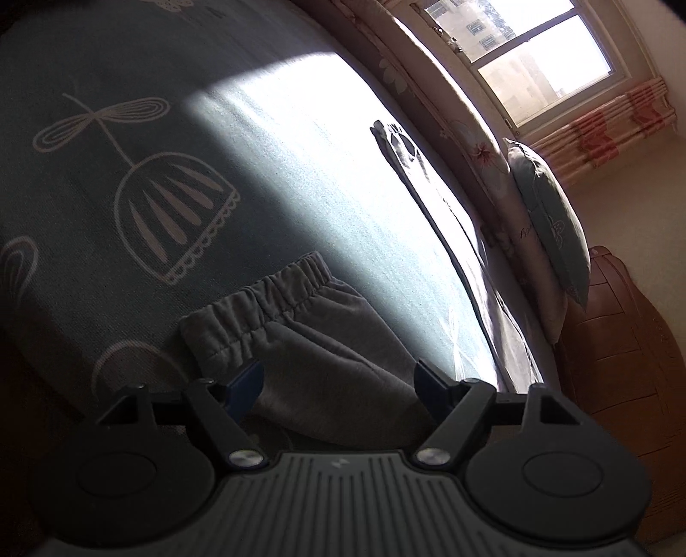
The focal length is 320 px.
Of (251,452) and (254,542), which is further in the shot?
(251,452)

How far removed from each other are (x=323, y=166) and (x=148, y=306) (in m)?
0.252

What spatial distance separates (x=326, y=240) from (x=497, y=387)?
40.7 cm

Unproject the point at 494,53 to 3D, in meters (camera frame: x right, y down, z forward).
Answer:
(1.224, -1.864, 1.794)

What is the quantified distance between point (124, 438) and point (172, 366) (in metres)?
0.096

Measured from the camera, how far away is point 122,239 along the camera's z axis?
15.1 cm

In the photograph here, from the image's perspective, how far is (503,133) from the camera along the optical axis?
2117 millimetres

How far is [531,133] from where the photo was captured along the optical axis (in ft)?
6.681

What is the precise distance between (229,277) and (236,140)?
0.137m

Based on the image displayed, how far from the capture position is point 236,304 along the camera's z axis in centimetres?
16.8

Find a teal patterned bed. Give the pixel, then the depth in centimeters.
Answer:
[142,142], 17.8 centimeters

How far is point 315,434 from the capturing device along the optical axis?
0.166 metres

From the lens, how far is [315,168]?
1.068ft

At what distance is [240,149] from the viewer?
25.1 cm

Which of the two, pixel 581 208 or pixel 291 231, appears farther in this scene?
pixel 581 208

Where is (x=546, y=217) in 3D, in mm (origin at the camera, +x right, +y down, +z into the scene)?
(740, -254, 950)

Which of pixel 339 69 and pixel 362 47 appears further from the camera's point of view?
pixel 362 47

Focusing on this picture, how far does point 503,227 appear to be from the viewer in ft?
3.400
